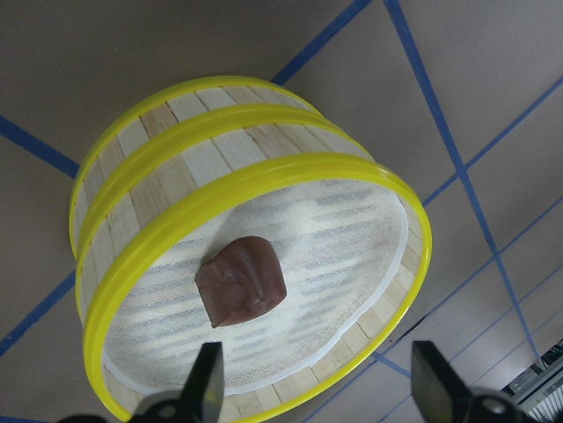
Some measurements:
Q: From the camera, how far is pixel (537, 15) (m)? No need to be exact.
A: 0.36
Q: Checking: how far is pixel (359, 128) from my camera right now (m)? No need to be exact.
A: 0.35
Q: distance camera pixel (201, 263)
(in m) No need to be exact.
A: 0.24
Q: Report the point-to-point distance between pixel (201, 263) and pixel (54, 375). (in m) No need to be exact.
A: 0.23
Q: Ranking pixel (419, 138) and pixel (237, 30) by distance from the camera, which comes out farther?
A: pixel (419, 138)
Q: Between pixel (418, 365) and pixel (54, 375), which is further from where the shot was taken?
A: pixel (54, 375)
